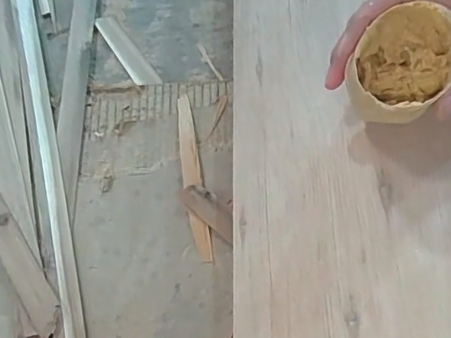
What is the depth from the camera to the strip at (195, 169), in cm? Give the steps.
Edges: (182, 94), (204, 262)
True size across the view ≈ 14.8 cm
Size in the image = √((204 − 182)² + (262 − 94)²) = 169 px
Focal length ≈ 460 px
Depth = focal length × true size / size in the image = 460 × 14.8 / 169 = 40.3 cm
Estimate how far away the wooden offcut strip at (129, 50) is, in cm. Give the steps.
Edges: (102, 17), (150, 85)
True size across the view ≈ 8.6 cm
Size in the image = √((150 − 102)² + (85 − 17)²) = 83 px
Depth = focal length × true size / size in the image = 460 × 8.6 / 83 = 47.7 cm
